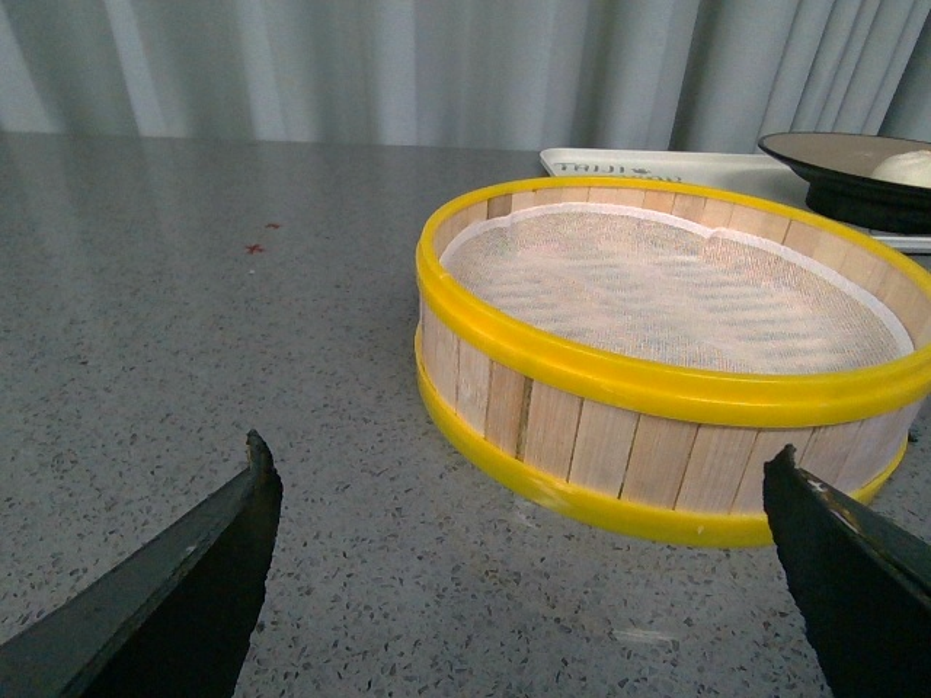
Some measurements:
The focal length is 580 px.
Q1. How far does the hand have to reach forward to get level with the yellow-rimmed wooden steamer basket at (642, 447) (cm)?
A1. 6.5 cm

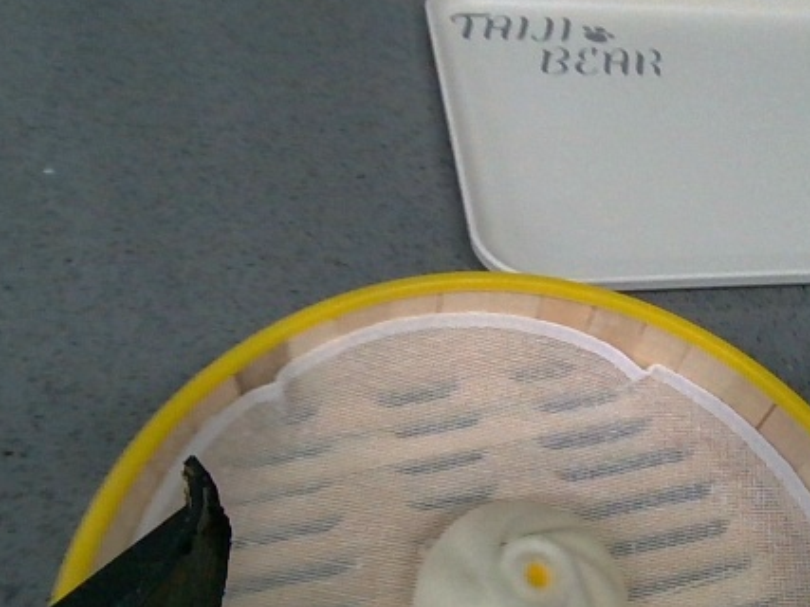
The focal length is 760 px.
Q2. How far does the hand have to reach forward to get level with the yellow-rimmed wooden steamer basket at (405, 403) (cm)?
A2. 13.6 cm

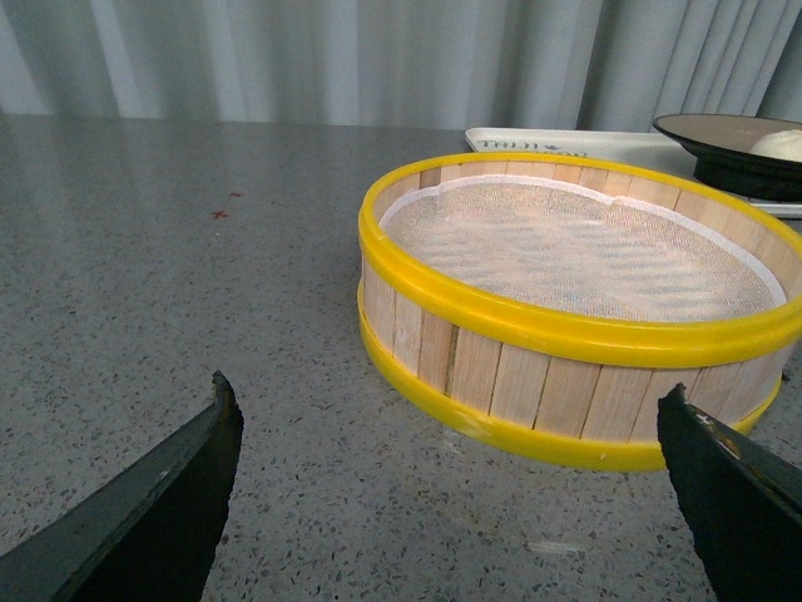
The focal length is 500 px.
Q3. How far does the hand have to reach forward to get level with the yellow-rimmed wooden steamer basket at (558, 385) (cm)?
A3. 6.5 cm

